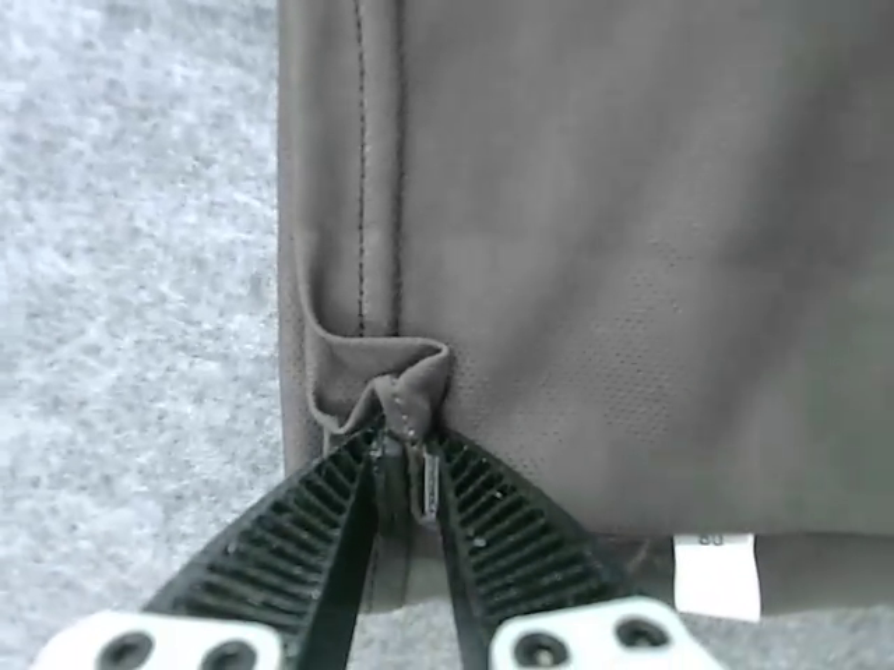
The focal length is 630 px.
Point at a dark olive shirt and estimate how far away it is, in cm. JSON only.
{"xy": [601, 250], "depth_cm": 11.3}
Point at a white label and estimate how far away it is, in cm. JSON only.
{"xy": [713, 572], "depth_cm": 12.6}
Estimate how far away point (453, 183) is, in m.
0.111
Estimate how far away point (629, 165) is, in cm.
11.0
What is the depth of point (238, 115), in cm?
11.3
